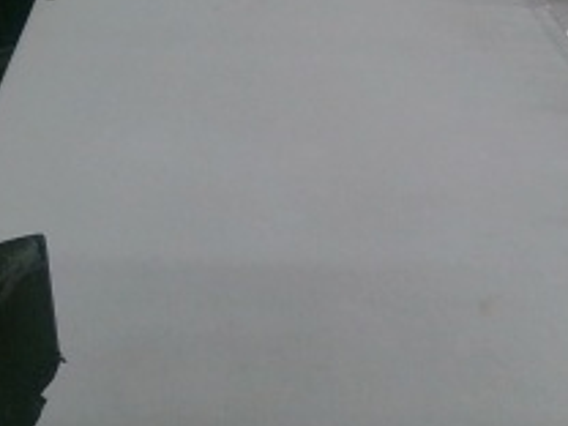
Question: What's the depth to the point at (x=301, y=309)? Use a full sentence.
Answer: The estimated depth of the point at (x=301, y=309) from the camera is 15.9 cm.

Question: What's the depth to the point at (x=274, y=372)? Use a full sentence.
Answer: The estimated depth of the point at (x=274, y=372) from the camera is 14.5 cm.

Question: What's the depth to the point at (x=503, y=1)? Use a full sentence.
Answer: The estimated depth of the point at (x=503, y=1) from the camera is 31.1 cm.

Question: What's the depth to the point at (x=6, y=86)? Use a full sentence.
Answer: The estimated depth of the point at (x=6, y=86) from the camera is 22.1 cm.

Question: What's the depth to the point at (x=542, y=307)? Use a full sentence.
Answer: The estimated depth of the point at (x=542, y=307) from the camera is 16.9 cm.

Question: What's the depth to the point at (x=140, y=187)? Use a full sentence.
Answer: The estimated depth of the point at (x=140, y=187) from the camera is 18.7 cm.

